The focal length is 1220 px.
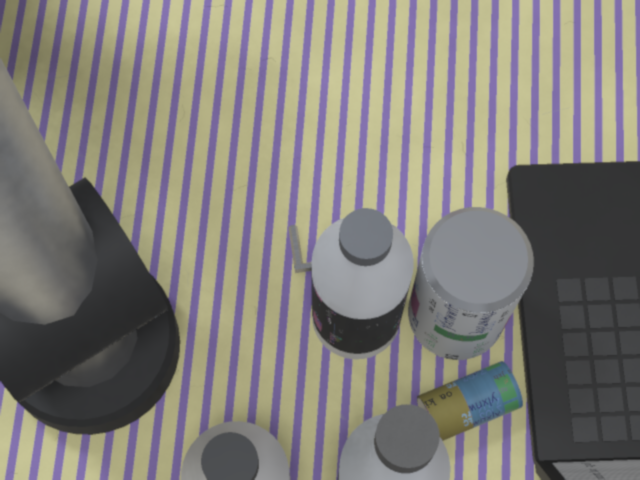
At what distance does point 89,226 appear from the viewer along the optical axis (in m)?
0.654

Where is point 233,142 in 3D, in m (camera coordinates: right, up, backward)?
(-0.062, 0.070, -0.873)

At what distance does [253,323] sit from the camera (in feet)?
2.715

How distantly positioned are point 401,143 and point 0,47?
30.4 cm

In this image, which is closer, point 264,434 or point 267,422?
point 264,434

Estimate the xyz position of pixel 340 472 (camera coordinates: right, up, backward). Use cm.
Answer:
(1.1, -12.5, -65.6)

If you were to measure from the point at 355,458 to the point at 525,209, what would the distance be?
0.276m

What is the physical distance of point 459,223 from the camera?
72.2 cm

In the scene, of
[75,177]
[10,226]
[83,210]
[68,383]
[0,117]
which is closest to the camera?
[0,117]

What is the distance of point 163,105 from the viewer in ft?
2.895

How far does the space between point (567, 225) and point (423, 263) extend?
166 mm

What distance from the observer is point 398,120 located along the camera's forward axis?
0.879 meters

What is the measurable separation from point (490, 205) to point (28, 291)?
1.199ft

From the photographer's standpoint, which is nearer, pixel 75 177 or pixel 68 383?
pixel 68 383

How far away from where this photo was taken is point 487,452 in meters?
0.799

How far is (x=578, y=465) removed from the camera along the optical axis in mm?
768

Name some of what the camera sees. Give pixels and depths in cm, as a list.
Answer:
- battery [472,400]: 77.7 cm

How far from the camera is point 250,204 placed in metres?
0.857
